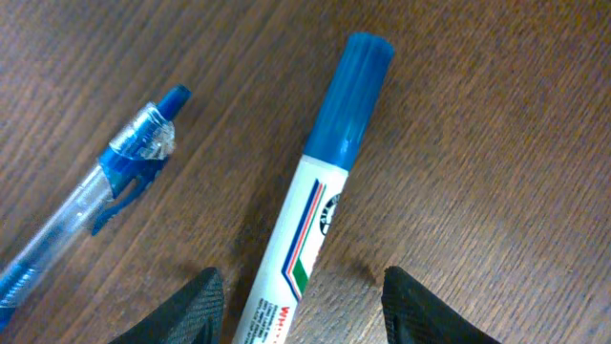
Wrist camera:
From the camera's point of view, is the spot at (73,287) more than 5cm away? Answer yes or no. yes
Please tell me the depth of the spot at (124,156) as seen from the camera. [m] 0.094m from the camera.
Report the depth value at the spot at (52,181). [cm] Approximately 10.5cm.
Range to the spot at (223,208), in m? The depth is 0.104m.
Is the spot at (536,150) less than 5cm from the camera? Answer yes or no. no
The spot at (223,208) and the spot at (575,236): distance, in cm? About 11.8cm.
